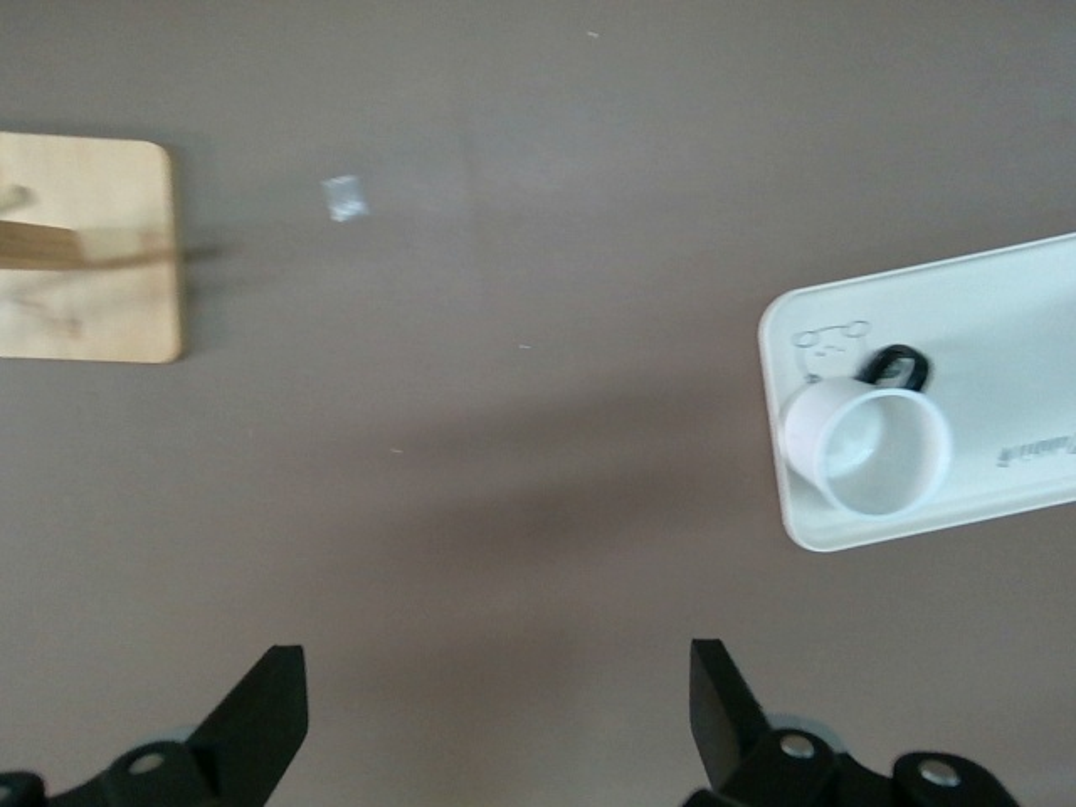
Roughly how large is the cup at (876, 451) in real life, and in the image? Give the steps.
True size ~ 10.5 cm
Opposite edges: (842, 379), (906, 513)
Size in pixels = sqrt((906 - 842)**2 + (513 - 379)**2) = 148 px
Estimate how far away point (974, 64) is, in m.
0.482
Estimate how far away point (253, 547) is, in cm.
53.1
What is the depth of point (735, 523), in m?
0.543
